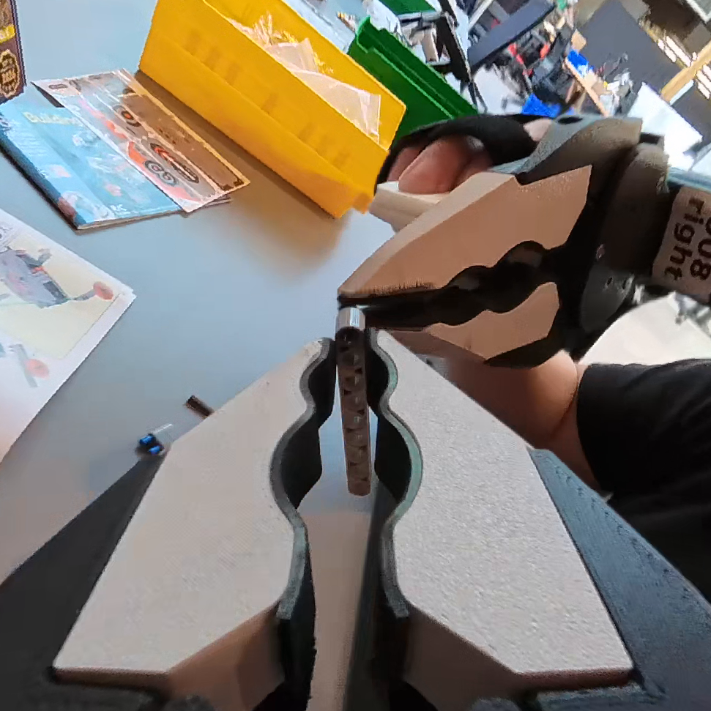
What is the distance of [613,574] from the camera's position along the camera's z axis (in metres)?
0.073

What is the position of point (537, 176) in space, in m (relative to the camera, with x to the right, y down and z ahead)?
(0.055, -0.053, 0.182)

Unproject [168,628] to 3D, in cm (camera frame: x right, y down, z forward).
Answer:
(-2.2, 3.2, 6.7)

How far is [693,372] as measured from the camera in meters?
0.436

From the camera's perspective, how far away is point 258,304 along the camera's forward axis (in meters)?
0.515

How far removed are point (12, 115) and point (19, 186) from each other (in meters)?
0.075

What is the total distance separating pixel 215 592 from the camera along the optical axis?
2.79 inches

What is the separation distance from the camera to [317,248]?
64.1 cm

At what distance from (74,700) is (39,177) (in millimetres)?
459

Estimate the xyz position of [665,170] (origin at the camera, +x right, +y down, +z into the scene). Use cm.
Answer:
(12.0, -7.0, 23.4)

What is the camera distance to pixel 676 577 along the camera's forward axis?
0.072 meters

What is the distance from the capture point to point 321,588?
364 millimetres

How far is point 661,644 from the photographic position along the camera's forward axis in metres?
0.064

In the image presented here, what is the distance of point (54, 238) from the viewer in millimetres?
419
